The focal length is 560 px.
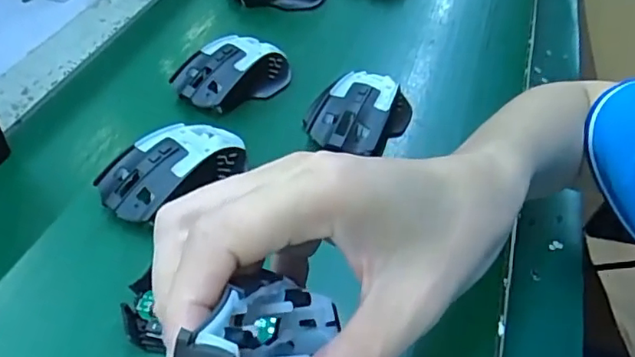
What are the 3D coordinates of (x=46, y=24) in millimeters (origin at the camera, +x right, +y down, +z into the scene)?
(-273, -156, 568)

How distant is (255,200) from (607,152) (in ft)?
0.798

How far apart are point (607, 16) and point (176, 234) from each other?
813mm

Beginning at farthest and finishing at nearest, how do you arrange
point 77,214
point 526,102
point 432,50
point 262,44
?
point 432,50 → point 262,44 → point 77,214 → point 526,102

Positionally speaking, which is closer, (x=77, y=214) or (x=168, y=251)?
(x=168, y=251)

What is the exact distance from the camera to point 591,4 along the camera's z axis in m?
0.787

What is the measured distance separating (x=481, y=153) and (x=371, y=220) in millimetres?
73

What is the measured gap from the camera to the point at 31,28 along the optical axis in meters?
0.564

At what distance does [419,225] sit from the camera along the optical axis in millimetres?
173

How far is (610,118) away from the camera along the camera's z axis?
1.074 ft

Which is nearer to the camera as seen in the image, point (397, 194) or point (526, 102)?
point (397, 194)

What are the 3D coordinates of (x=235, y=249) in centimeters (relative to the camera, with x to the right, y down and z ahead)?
(-2.2, 1.9, 15.3)

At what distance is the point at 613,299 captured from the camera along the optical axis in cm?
49.4

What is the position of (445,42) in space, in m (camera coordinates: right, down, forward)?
(0.137, -0.145, 0.600)

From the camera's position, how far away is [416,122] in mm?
503

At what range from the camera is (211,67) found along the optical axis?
0.485 metres

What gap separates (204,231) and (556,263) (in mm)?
329

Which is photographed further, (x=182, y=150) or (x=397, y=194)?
(x=182, y=150)

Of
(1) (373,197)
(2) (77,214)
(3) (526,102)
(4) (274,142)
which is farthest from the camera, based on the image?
(4) (274,142)

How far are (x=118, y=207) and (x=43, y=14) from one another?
1.004 ft

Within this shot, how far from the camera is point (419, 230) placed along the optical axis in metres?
0.174

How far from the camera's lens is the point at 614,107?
0.329 m

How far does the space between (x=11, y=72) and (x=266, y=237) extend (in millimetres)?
449
